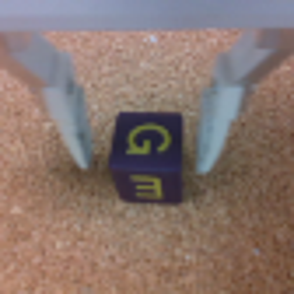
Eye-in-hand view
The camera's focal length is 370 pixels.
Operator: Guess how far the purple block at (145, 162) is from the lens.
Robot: About 16.5 cm.
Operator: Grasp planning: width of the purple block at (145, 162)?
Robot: About 3.2 cm.
